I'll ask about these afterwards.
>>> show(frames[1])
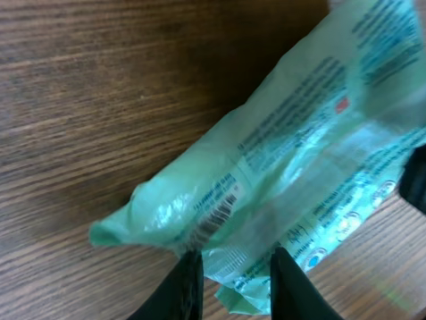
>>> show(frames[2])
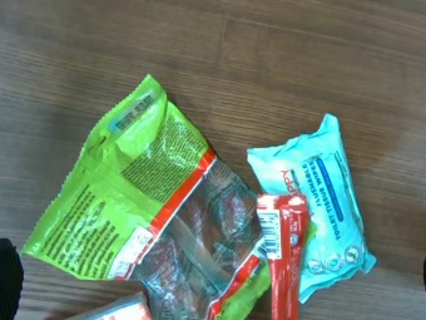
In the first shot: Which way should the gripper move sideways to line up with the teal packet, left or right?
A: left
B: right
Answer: B
